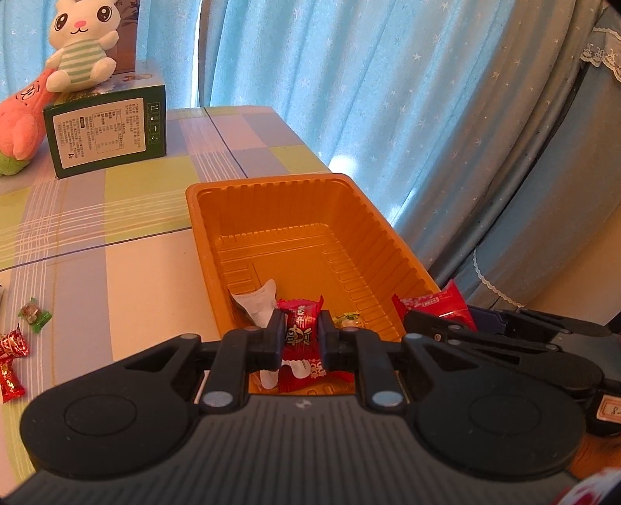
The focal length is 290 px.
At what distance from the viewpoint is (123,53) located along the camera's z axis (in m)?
0.349

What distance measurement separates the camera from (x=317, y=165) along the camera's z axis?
0.514 meters

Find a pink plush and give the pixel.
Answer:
(23, 120)

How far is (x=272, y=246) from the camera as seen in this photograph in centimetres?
35.3

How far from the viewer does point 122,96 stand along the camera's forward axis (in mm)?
323

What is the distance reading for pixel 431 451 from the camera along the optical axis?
0.042 m

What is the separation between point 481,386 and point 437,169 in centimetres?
111.9

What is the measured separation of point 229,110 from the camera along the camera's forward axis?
61.9 cm

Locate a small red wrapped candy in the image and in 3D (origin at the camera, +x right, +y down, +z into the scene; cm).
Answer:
[300,326], at (-0.1, 3.9, 13.6)

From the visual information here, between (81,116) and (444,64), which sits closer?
(81,116)

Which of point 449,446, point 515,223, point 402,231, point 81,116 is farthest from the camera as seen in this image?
point 402,231

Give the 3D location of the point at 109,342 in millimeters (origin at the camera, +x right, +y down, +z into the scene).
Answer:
(-183, 91, 220)

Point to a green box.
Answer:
[104, 128]

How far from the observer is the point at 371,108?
78.4 cm

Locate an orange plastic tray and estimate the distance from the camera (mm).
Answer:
[295, 194], 359 mm

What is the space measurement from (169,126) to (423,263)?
3.980ft

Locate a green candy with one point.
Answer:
(349, 319)

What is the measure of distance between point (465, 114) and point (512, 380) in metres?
1.035

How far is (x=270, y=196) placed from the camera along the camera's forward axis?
344 mm

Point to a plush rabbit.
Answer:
(83, 46)

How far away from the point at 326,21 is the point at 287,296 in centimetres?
67.1

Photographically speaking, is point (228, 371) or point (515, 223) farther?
point (515, 223)

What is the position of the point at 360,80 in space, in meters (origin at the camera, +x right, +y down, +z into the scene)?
(0.158, -0.452, 0.695)
